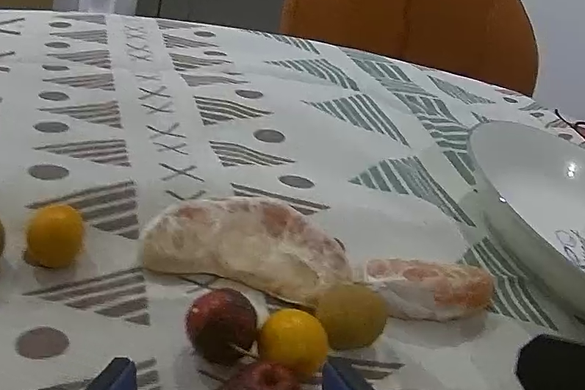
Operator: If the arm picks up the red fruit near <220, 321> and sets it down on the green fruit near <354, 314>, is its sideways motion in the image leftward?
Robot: No
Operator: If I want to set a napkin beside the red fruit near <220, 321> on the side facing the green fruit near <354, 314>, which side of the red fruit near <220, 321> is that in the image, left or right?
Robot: Right
